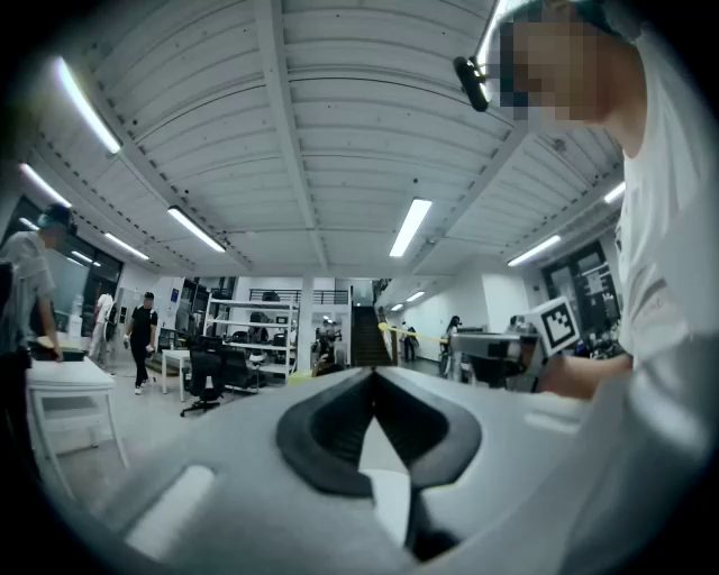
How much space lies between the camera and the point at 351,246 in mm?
3313

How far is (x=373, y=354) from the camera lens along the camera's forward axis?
17.014 ft

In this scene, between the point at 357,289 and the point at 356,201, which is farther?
the point at 357,289

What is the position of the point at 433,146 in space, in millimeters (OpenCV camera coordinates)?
(696, -1445, 1394)

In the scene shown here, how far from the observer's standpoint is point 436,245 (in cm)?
297.1

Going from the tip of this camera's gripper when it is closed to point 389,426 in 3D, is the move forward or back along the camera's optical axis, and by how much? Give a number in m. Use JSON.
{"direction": "back", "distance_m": 0.025}

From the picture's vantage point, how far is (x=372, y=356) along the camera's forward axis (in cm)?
515.2

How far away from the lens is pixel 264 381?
268.9 centimetres

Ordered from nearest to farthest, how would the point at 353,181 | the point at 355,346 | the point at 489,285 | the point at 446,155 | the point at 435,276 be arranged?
the point at 446,155 < the point at 353,181 < the point at 489,285 < the point at 435,276 < the point at 355,346

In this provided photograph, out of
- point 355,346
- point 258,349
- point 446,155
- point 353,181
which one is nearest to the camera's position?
point 446,155

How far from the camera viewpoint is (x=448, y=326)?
3729mm

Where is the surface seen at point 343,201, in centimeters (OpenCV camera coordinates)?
(-31.2, -115.8, 217.5)

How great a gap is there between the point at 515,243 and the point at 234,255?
6.17m

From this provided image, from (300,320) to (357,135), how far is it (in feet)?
11.01

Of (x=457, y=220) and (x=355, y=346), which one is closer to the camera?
(x=457, y=220)

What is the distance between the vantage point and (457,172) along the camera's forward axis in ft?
5.49

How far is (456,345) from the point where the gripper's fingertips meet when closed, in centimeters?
18.6

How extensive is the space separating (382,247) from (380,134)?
7.283ft

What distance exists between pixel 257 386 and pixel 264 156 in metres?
3.38

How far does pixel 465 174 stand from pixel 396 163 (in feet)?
2.95

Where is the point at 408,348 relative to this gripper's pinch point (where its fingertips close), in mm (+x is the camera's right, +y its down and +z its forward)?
(1232, 1800, 4582)

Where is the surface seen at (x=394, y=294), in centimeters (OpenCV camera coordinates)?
(79.6, 25.7, 458.6)

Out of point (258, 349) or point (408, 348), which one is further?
point (408, 348)

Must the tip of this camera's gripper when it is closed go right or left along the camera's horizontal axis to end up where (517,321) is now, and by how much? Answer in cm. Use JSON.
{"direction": "right", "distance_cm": 22.8}

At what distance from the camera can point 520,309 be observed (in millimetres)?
3178

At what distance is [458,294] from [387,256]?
6.863 feet

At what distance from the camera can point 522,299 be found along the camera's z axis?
3.26 metres
